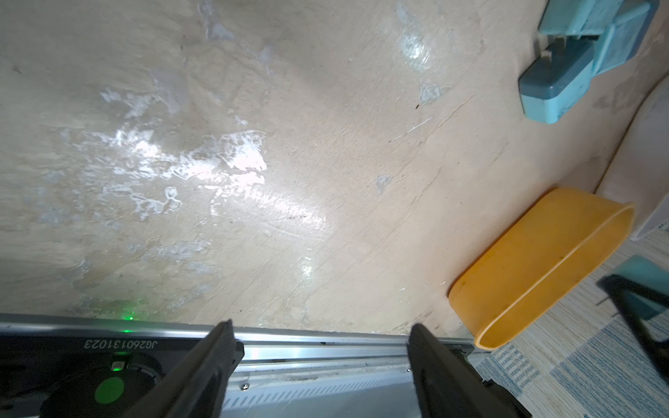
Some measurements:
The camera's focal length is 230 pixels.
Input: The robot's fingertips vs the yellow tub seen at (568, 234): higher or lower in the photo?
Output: In the photo, the robot's fingertips appear lower than the yellow tub seen at (568, 234).
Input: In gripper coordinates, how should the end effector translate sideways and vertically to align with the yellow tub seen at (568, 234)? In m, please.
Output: Go 0.284 m to the right and 0.065 m down.
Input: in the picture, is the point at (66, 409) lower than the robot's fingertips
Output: Yes.
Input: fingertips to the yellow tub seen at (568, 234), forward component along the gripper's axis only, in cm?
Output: 16.7 cm from the fingertips.
